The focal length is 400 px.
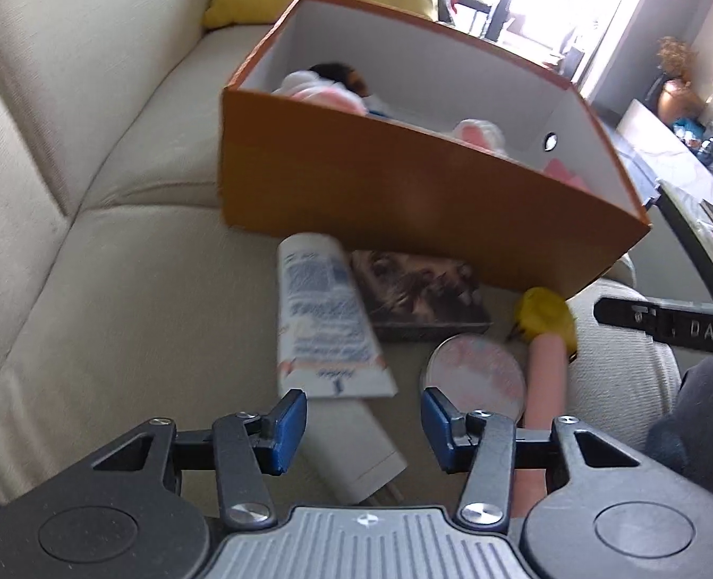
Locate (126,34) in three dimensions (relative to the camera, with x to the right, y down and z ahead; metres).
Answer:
(-0.273, -0.306, 0.338)

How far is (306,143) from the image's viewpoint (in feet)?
0.690

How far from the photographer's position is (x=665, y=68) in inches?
67.59

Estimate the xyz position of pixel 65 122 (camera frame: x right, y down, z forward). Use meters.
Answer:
(-0.264, -0.154, 0.264)

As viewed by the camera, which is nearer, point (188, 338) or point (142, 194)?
point (188, 338)

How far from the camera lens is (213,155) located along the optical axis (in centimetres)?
32.2

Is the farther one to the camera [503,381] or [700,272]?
[700,272]

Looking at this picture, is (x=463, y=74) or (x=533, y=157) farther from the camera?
(x=533, y=157)

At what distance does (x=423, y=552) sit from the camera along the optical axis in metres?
0.050

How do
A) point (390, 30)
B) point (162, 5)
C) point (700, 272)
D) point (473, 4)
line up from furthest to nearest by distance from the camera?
1. point (473, 4)
2. point (700, 272)
3. point (162, 5)
4. point (390, 30)

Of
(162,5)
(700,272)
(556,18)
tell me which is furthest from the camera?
(556,18)

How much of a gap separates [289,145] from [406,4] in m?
0.638

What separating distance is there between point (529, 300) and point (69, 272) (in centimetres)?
35.6

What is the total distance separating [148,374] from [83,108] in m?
0.281

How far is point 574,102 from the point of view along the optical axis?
0.341 metres

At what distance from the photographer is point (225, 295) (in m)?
0.247

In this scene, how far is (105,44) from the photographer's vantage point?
30.1 centimetres

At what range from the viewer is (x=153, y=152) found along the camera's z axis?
32.5cm

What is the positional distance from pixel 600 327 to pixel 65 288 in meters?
0.453

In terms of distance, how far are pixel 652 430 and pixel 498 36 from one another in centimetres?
259.9

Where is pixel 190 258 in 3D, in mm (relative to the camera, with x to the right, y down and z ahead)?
(-116, -22, 260)

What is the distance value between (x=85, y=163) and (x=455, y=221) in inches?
13.44

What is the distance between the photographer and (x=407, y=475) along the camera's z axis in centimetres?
20.2
